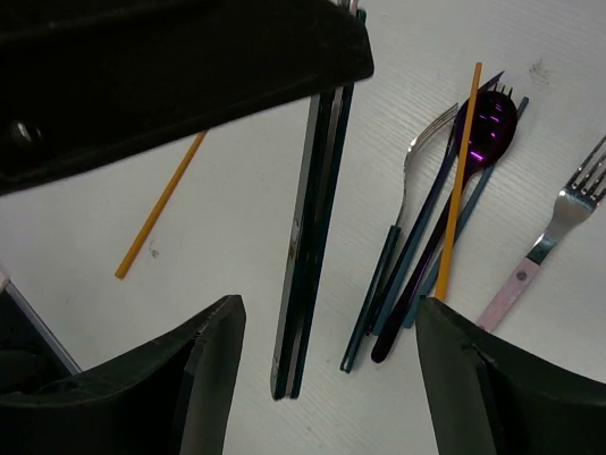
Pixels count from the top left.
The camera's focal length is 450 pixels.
(1) Give the horizontal offset in the image from the fingertips to the pink-handled fork near <558, 234>. In cm, please. Count left as positive.
Solution: -15.4
(2) If the gripper moves 15 cm in the direction it points, is it still short of the pink-handled fork near <558, 234>, or not? Yes or no?
Solution: no
